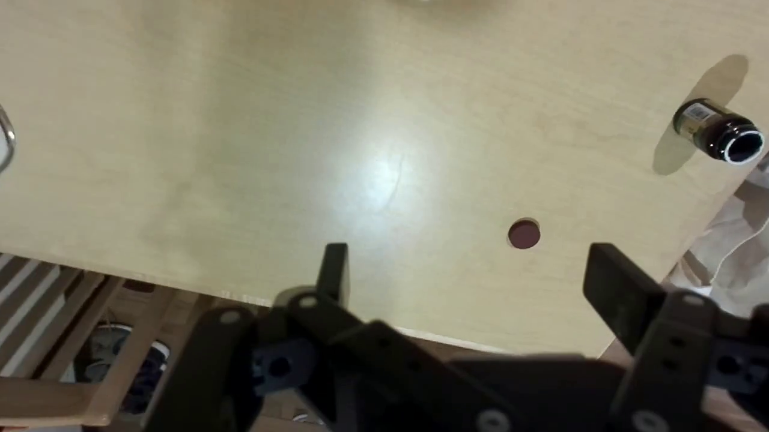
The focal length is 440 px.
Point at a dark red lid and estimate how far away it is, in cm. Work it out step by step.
Position in the image: (523, 233)
Endpoints: (507, 233), (541, 233)
Size in pixels = 541 − 507 = 34 px
Real size ≈ 4.3 cm
Depth = focal length × real size / size in pixels = 440 × 4.3 / 34 = 55.6 cm
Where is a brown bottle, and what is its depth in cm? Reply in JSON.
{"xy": [715, 129], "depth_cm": 44.4}
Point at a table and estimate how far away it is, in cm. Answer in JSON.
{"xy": [258, 198], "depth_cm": 56.5}
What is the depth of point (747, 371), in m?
0.113
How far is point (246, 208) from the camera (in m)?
0.573
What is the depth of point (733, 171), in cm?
54.1
